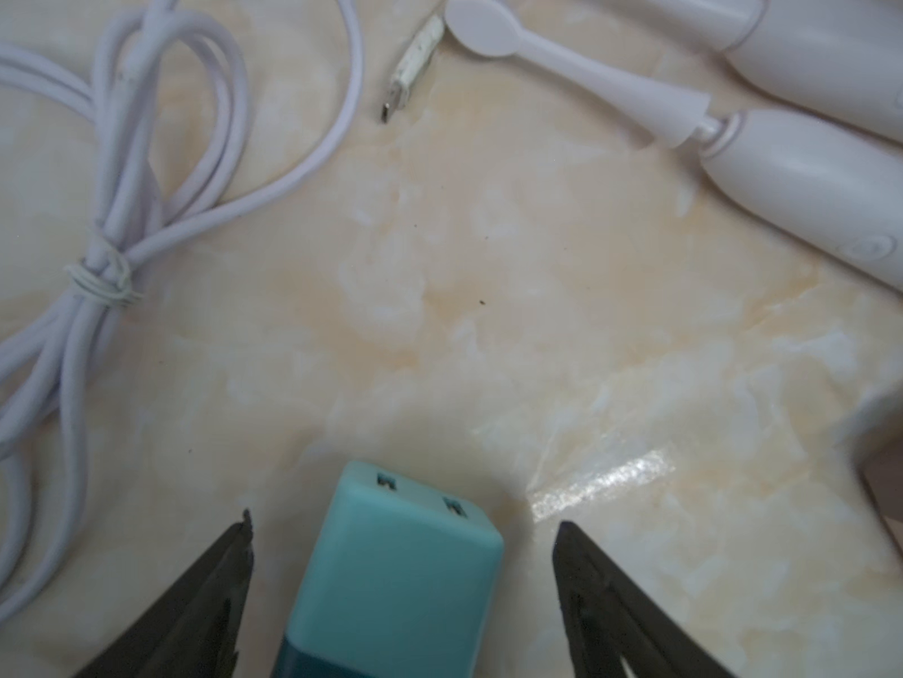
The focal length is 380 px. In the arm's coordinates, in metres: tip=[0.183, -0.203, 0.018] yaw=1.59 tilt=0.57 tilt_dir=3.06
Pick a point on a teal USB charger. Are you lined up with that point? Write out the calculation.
Teal USB charger: at (404, 563)
Going straight down, the gripper lands at: (405, 545)
Gap right in the picture ≈ -0.001 m
Gap up in the picture ≈ 0.004 m
Picture right, in the arm's axes = (cos(yaw), sin(yaw)) = (cos(1.59), sin(1.59)) = (-0.019, 1.000)
Picture up, in the arm's axes = (-sin(yaw), cos(yaw)) = (-1.000, -0.019)
Move = gap right × picture right + gap up × picture up = -0.001 × (-0.019, 1.000) + 0.004 × (-1.000, -0.019) = (-0.004, -0.001) m
Target = tip + move = (0.183, -0.203) + (-0.004, -0.001) = (0.179, -0.204) m
Distance to move = √((-0.004)² + (-0.001)²) = 0.004 m
Lined up (within 0.02 m)? 0.004 < 0.02, so yes
